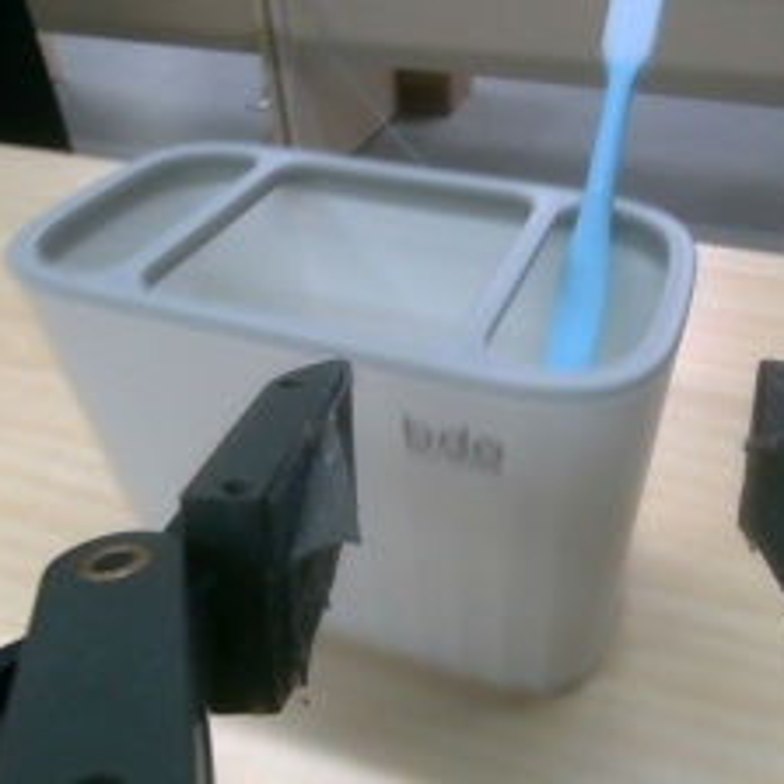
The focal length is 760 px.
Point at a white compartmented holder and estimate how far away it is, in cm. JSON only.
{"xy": [243, 264], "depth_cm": 20.4}
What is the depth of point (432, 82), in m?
2.079
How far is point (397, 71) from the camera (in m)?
2.047
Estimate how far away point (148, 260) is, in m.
0.165
